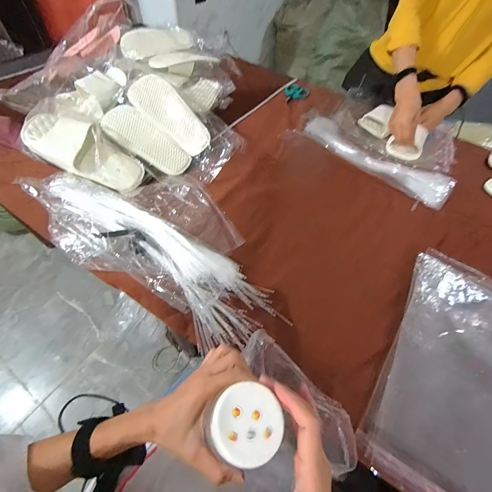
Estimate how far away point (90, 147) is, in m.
0.538
